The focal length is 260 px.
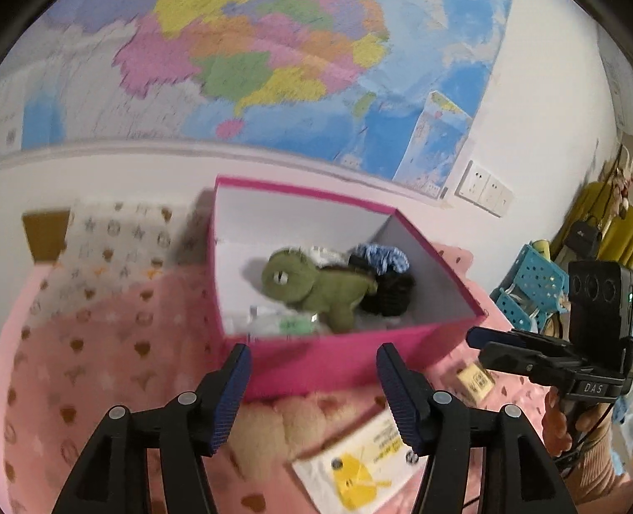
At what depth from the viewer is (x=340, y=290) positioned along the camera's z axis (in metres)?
0.28

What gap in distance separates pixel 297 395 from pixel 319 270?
0.14 meters

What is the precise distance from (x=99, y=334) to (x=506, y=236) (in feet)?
3.19

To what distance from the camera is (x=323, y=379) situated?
0.651ft

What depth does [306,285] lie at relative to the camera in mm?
282

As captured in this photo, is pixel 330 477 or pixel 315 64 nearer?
pixel 330 477

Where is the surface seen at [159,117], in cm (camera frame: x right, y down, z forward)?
(-19.5, -18.2, 24.4)

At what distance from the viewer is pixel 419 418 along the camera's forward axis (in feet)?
0.21

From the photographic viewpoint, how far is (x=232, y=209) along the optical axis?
1.086ft

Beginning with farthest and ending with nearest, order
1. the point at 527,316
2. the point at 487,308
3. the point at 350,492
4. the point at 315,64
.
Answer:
the point at 527,316 → the point at 487,308 → the point at 315,64 → the point at 350,492

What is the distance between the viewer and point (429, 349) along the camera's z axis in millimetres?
242

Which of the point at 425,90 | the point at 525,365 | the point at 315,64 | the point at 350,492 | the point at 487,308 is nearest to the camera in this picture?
the point at 525,365

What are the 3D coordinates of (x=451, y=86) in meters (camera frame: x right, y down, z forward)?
(0.232, -0.304, 0.329)

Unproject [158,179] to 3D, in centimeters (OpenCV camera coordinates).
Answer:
(-21.5, -11.2, 29.2)

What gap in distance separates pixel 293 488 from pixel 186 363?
0.493 ft

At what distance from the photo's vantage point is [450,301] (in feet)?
1.00

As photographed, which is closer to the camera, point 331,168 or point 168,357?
point 168,357

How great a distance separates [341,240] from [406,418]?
1.201 ft

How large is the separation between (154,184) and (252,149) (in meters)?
0.15

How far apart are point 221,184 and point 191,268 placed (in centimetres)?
11.8

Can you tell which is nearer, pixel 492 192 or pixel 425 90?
pixel 425 90

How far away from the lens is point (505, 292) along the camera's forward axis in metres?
0.82

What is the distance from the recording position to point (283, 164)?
0.35m
